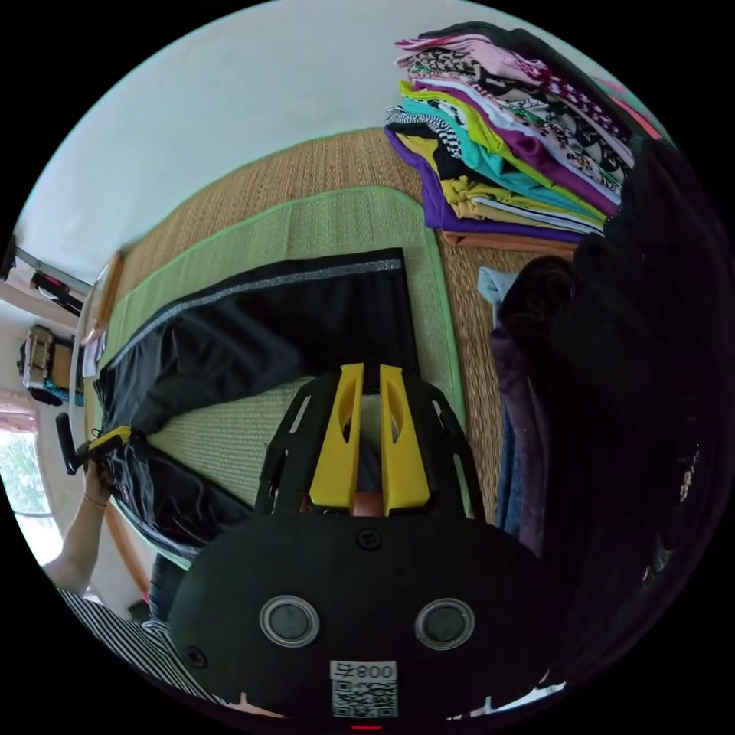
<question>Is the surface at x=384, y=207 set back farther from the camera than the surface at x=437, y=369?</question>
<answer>yes</answer>
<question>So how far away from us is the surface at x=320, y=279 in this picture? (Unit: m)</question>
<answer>The surface at x=320, y=279 sits about 0.28 metres away.</answer>
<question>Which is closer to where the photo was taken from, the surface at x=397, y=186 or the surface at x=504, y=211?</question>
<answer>The surface at x=504, y=211.</answer>
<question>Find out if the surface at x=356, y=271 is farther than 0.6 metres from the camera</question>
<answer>no</answer>
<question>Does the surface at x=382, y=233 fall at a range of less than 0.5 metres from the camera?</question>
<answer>yes</answer>
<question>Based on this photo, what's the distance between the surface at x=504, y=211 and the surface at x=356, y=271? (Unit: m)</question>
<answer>Straight line: 0.21 metres.</answer>
